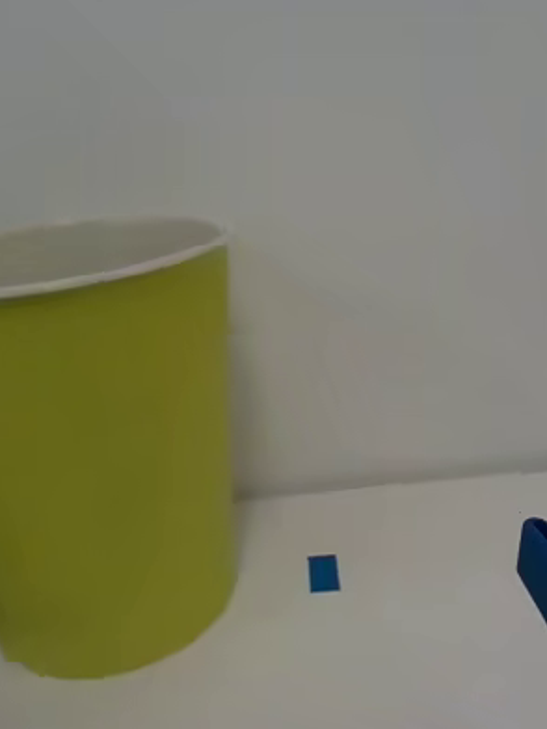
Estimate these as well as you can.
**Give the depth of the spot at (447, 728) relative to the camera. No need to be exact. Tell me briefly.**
36cm.

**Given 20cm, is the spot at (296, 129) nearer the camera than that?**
Nope.

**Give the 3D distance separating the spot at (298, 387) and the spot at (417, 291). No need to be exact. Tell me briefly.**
Somewhere around 11cm.

